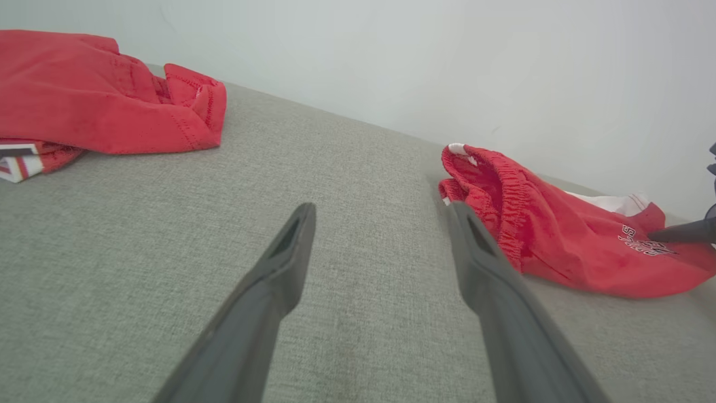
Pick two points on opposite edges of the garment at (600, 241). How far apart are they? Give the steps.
Actual span ~ 26.0 cm
Edge pixels: (438, 189), (711, 277)
Span in pixels = sqrt((711 - 438)**2 + (277 - 189)**2) = 287 px
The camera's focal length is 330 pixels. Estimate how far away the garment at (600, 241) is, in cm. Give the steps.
Depth = focal length * actual span / span in pixels = 330 * 26.0 / 287 = 29.9 cm
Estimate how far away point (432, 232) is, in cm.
26.8
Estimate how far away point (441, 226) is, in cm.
27.9
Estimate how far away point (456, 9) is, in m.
0.512
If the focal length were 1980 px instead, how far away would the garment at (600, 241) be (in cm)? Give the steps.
Depth = focal length * actual span / span in pixels = 1980 * 26.0 / 287 = 179.4 cm
